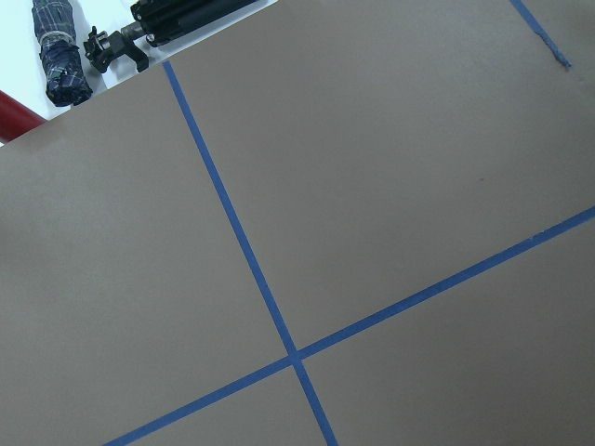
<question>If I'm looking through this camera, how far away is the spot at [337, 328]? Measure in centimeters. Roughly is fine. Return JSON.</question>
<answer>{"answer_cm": 45}</answer>
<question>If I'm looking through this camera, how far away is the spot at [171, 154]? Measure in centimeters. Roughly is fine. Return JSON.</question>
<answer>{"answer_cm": 52}</answer>
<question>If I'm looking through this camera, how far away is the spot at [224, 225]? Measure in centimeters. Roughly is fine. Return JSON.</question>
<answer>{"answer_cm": 49}</answer>
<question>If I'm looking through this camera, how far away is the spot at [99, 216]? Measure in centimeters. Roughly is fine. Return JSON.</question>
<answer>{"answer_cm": 52}</answer>
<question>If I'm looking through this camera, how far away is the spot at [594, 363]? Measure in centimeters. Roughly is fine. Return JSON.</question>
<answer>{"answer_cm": 40}</answer>
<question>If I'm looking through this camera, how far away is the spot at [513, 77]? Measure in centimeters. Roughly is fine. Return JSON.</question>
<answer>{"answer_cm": 48}</answer>
